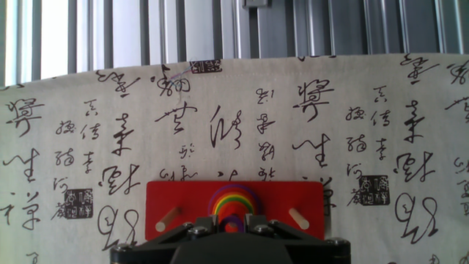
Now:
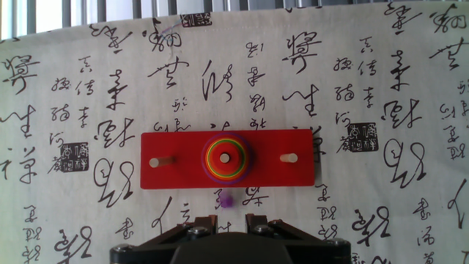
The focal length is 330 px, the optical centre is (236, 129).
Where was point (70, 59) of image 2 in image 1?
[76, 102]
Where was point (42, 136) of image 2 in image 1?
[45, 181]
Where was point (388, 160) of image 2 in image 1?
[399, 215]
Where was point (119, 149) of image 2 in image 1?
[124, 197]
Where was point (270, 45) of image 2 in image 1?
[280, 91]
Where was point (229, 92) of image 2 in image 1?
[237, 139]
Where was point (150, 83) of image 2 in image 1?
[157, 128]
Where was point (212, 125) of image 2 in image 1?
[220, 173]
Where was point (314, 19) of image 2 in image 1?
[327, 67]
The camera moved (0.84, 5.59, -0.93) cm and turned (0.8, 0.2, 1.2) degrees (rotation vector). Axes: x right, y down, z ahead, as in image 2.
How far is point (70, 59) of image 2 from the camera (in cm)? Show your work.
Same point in image 1: (76, 102)
Lens distortion: small
Corrected for the turn = (76, 102) rotated by (-0.8, -0.2, -1.2) degrees = (74, 110)
Parallax in y = 110 − 59 = 51 px
Pixels from centre = 110 − 129 = -19 px
Depth = (focal length × move down − pixels from centre × move ahead) ÷ parallax = (330 × 5.59 − (-19) × (-0.93)) ÷ 51 = (1844.7 − 17.67) ÷ 51 = 1827.03 ÷ 51 = 35.8 cm
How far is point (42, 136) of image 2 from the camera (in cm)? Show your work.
Same point in image 1: (45, 181)
Lens distortion: small
Corrected for the turn = (45, 181) rotated by (-0.8, -0.2, -1.2) degrees = (44, 190)
Parallax in y = 190 − 136 = 54 px
Pixels from centre = 190 − 129 = 61 px
Depth = (focal length × move down − pixels from centre × move ahead) ÷ parallax = (330 × 5.59 − 61 × (-0.93)) ÷ 54 = (1844.7 − (-56.73)) ÷ 54 = 1901.43 ÷ 54 = 35.2 cm
